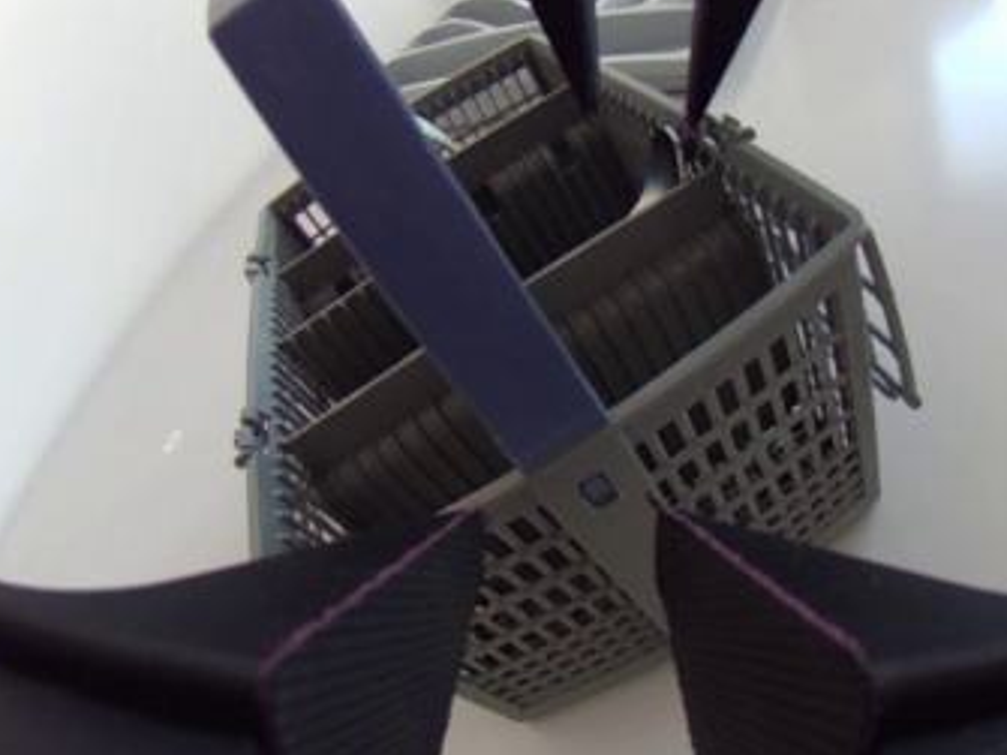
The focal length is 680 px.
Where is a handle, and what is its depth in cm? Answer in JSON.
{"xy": [284, 34], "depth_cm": 6.8}
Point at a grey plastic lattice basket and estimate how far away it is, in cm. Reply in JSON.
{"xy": [710, 293], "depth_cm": 18.2}
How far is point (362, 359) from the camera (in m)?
0.241
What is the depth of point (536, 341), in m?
0.098
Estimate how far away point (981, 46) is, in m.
0.344
